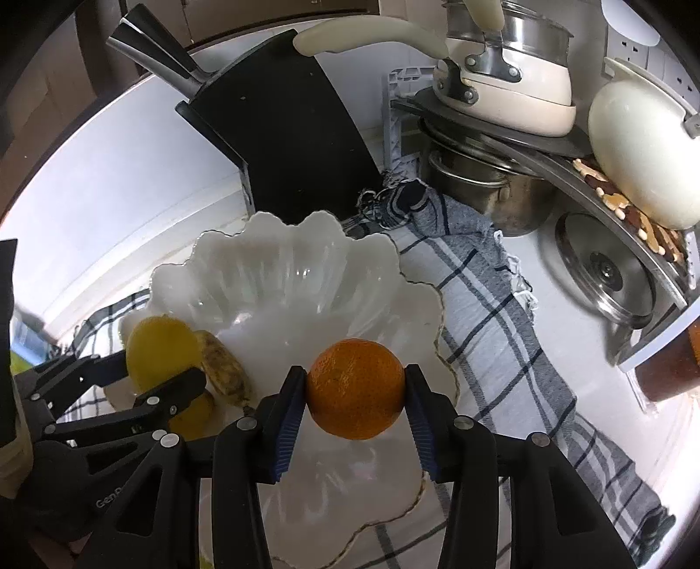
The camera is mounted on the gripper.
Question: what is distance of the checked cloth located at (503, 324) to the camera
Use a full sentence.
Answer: The camera sees the checked cloth located at (503, 324) at a depth of 215 mm.

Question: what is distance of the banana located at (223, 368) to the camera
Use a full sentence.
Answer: The camera sees the banana located at (223, 368) at a depth of 197 mm.

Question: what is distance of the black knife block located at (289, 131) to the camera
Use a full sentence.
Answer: The camera sees the black knife block located at (289, 131) at a depth of 202 mm.

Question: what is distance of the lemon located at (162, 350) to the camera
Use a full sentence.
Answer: The camera sees the lemon located at (162, 350) at a depth of 129 mm.

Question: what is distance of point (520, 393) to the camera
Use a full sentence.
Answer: The camera sees point (520, 393) at a depth of 181 mm.

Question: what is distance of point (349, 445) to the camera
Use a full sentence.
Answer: The camera sees point (349, 445) at a depth of 177 mm.

